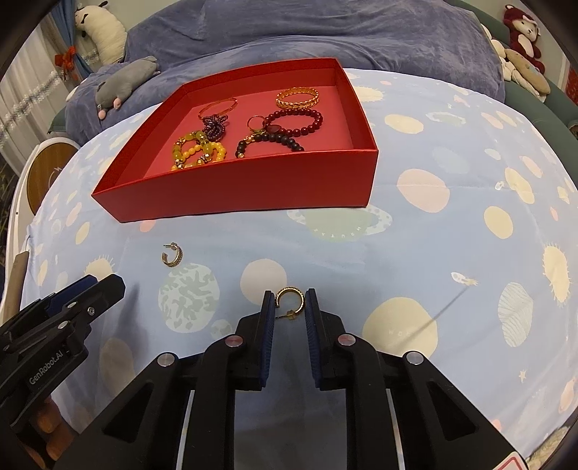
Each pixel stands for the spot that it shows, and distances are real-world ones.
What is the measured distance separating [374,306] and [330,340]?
51 mm

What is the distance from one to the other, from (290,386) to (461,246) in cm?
14.6

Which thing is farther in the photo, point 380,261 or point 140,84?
point 140,84

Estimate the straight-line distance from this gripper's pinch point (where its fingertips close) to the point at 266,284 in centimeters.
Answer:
2.1

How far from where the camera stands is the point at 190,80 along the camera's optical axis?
0.655 meters

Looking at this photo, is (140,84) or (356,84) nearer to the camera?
(356,84)

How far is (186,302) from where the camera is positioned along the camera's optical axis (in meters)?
0.136

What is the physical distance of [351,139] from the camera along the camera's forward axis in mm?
192

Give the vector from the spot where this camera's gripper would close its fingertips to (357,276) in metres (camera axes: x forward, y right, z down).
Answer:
(0.001, 0.039, -0.017)

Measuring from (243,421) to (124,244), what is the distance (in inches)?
7.16

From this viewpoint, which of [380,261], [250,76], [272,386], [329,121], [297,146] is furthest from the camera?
[250,76]

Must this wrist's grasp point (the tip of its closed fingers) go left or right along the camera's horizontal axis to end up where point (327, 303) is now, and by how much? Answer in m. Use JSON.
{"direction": "right", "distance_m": 0.020}

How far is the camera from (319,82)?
0.866 feet

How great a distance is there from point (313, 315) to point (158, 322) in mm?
111

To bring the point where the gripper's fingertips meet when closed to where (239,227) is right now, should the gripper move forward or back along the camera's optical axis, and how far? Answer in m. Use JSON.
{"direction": "forward", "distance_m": 0.031}

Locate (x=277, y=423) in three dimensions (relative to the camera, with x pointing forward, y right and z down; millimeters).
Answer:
(93, -7, 98)

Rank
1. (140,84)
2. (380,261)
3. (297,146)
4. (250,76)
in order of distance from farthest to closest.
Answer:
(140,84)
(250,76)
(297,146)
(380,261)

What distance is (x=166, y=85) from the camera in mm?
666

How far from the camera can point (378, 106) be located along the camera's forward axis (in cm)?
22.9

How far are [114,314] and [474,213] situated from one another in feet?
1.018

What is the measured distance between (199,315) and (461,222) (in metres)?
0.201

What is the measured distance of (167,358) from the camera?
0.209ft

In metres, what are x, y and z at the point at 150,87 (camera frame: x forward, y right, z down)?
(0.687, -0.642, -0.715)

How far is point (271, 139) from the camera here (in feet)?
0.673

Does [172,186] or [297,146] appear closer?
[172,186]

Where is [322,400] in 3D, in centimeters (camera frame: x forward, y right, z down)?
(9.7, 1.7, 8.3)

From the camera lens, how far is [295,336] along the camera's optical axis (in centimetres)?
11.8
